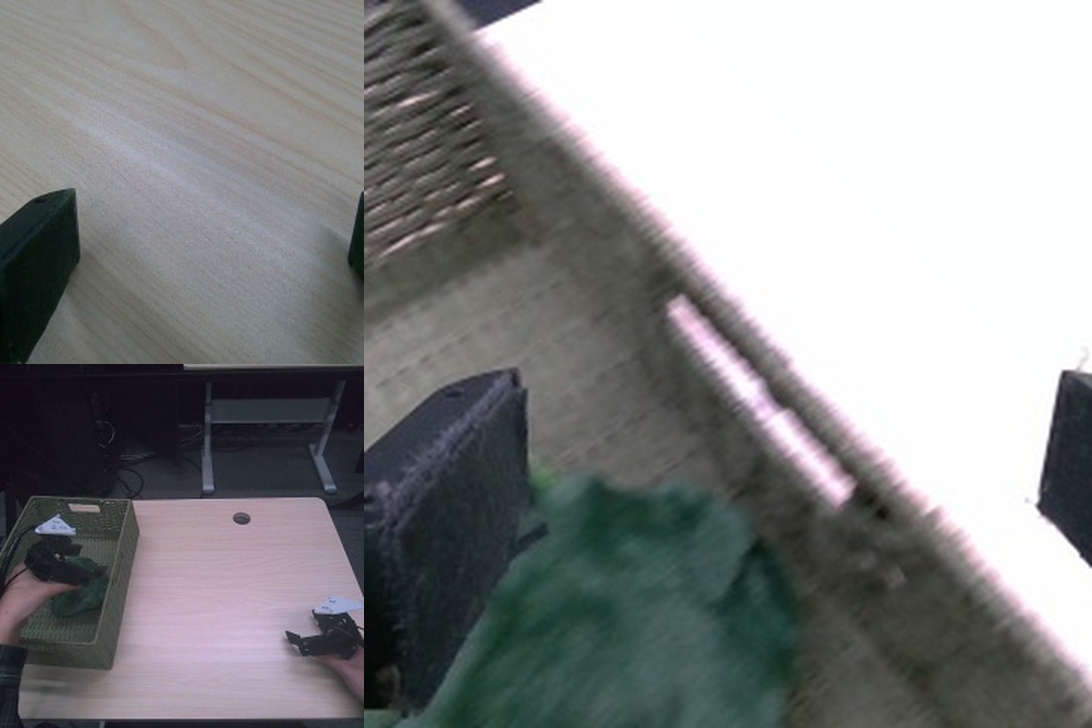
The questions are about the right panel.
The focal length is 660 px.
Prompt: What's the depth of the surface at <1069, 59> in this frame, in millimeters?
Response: around 398 mm

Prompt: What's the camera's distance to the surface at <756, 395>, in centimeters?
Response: around 19.9 cm

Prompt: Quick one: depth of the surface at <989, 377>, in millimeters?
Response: around 289 mm

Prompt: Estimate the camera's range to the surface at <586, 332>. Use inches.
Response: around 11.5 in

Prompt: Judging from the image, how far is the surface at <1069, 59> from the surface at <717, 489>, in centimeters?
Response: around 34.6 cm

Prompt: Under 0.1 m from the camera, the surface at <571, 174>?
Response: nope

